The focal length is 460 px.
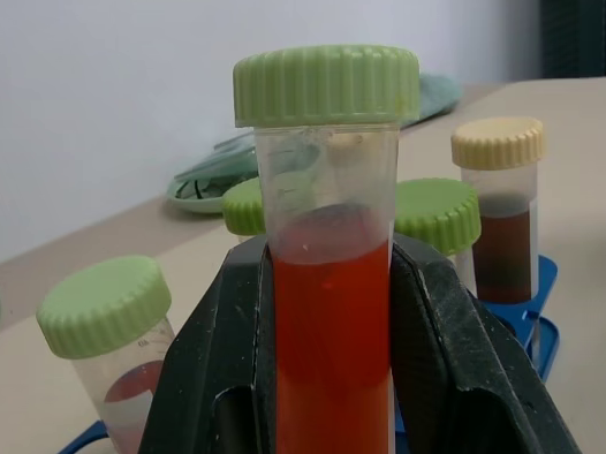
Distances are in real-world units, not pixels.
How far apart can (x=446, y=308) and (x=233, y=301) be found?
0.106ft

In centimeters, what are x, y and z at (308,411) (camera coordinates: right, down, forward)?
(0.1, 3.6, 8.9)

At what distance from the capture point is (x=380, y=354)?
8.7cm

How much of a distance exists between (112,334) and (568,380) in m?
0.192

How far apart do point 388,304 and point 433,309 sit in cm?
1.8

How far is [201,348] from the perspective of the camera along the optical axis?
6.4 cm

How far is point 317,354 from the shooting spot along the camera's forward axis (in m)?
0.084

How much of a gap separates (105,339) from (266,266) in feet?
0.198

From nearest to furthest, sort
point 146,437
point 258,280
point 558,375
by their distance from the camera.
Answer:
point 146,437 < point 258,280 < point 558,375

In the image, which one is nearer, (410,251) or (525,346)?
(410,251)

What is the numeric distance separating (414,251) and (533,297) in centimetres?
13.9

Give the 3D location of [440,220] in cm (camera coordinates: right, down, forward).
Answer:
(3.6, -0.2, 12.2)

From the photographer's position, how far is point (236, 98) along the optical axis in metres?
0.077

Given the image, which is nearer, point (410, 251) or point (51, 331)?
point (410, 251)

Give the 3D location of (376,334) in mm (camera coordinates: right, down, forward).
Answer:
(13, 20, 85)

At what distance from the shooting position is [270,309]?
0.262ft

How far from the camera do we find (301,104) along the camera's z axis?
2.72 inches

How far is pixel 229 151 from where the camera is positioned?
554 millimetres

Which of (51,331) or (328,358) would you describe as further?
(51,331)

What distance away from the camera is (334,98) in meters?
0.068

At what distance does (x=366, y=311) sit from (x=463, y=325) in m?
0.020

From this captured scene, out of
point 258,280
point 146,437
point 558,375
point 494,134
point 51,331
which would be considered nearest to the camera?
point 146,437

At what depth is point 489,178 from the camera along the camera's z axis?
0.178m
